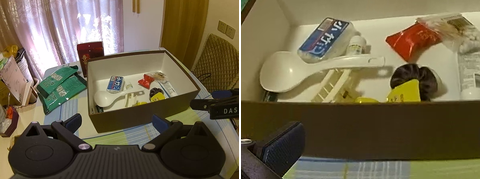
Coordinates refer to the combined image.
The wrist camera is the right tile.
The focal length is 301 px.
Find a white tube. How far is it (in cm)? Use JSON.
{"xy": [470, 70], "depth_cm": 36.4}
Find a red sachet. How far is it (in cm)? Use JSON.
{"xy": [415, 39], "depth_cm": 41.4}
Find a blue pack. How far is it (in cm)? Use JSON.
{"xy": [325, 39], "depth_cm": 43.6}
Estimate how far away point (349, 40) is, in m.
0.46
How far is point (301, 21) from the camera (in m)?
0.51
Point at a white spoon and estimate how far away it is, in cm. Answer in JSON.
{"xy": [295, 74], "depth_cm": 42.3}
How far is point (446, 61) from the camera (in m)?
0.41
